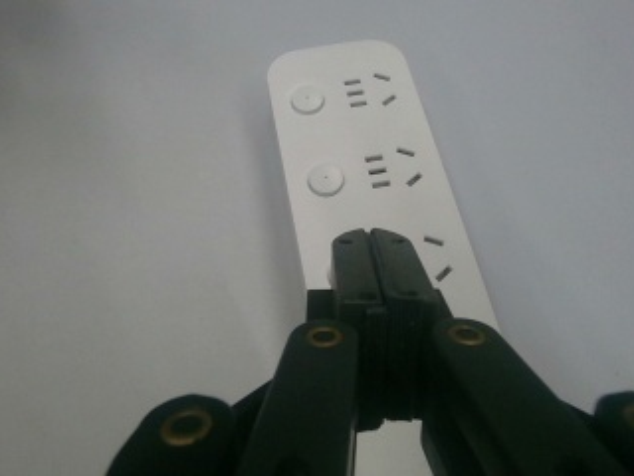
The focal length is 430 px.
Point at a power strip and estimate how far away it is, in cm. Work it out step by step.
Pixel: (363, 167)
Edges: (293, 224), (445, 171)
Size in the image = √((445 - 293)² + (224 - 171)²) = 161 px
Physical size ≈ 6.8 cm
Depth = focal length × physical size / size in the image = 430 × 6.8 / 161 = 18.2 cm
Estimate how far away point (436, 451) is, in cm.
6.8
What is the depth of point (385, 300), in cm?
7.2
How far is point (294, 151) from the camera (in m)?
0.19
